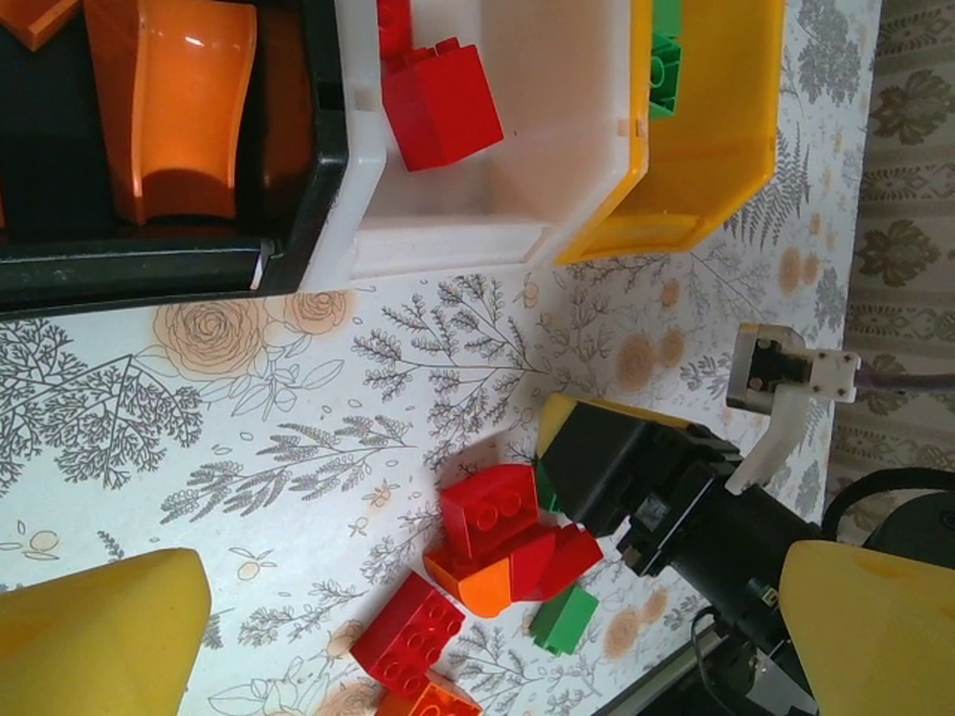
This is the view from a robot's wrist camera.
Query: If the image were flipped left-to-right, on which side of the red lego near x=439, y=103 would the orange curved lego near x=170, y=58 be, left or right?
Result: right
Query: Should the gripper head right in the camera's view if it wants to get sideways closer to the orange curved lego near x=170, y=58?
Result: no
